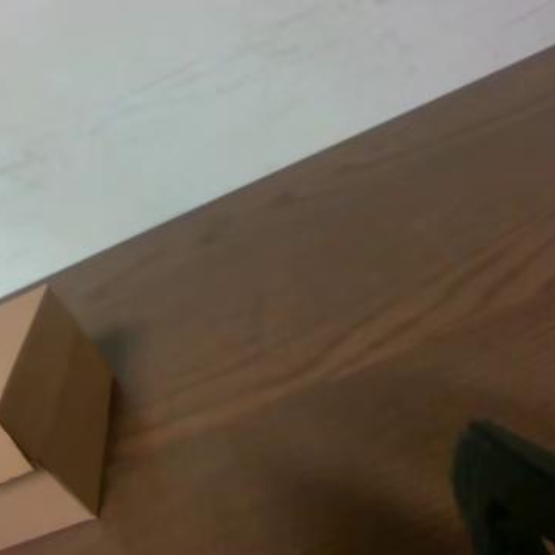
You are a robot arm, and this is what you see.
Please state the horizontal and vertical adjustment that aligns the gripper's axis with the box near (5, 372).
4.7 in to the left / 3.9 in down.

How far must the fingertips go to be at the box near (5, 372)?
Roughly 8.9 in.

